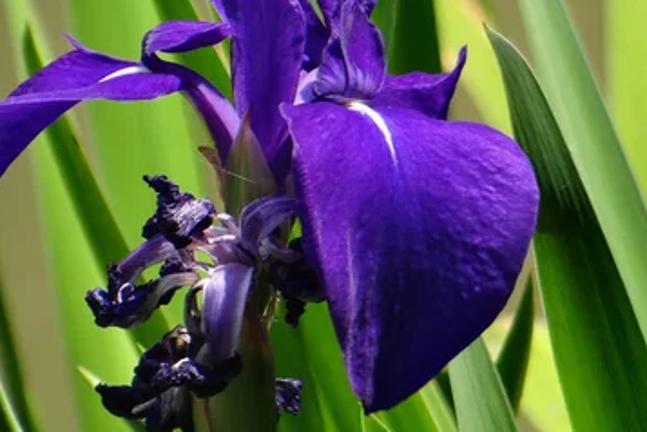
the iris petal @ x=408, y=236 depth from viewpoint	27.4 cm
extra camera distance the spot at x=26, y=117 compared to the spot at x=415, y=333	5.9 cm
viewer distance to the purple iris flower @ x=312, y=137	29.2 cm
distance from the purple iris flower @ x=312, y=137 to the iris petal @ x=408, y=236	3.0 cm
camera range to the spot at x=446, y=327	26.7 cm
